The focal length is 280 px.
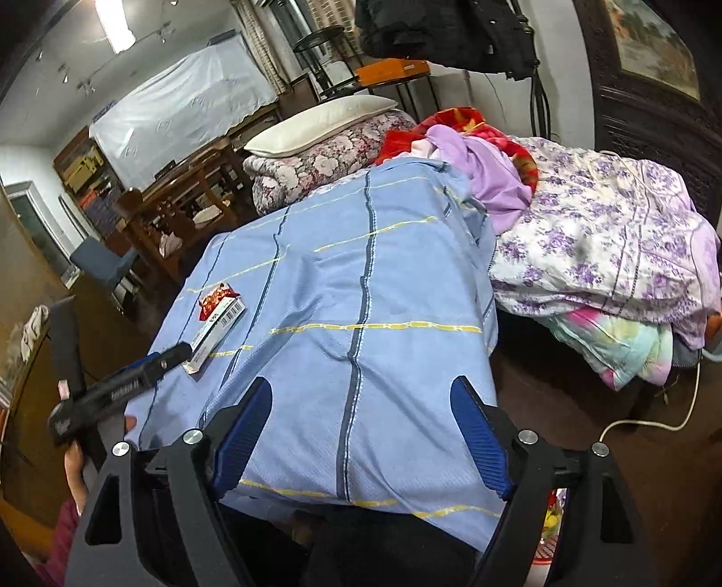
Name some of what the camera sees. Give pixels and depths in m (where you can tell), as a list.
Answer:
- purple floral quilt (609, 244)
- white cable (645, 423)
- pillow (316, 122): 1.035 m
- red trash basket (548, 520)
- carton (216, 330): 0.302 m

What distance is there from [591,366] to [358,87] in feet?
5.942

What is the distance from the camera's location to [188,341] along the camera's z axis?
1.125 feet

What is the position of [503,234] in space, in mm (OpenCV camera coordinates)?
(277, -117, 482)

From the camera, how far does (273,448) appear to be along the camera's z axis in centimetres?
18.8

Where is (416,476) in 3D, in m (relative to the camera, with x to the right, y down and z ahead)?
(0.035, 0.114, 0.144)

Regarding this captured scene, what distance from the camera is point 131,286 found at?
2.348 m

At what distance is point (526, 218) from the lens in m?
0.475

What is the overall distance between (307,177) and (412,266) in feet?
2.927

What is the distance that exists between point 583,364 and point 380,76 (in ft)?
5.042

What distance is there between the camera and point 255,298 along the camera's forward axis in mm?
344

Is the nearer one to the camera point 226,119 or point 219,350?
point 219,350

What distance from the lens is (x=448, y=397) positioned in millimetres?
175

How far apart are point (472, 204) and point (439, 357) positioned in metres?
0.380

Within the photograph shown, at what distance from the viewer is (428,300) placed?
23.7cm

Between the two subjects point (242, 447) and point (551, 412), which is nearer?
point (242, 447)

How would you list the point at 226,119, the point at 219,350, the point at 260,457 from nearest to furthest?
the point at 260,457, the point at 219,350, the point at 226,119

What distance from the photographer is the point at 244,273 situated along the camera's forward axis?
15.96 inches
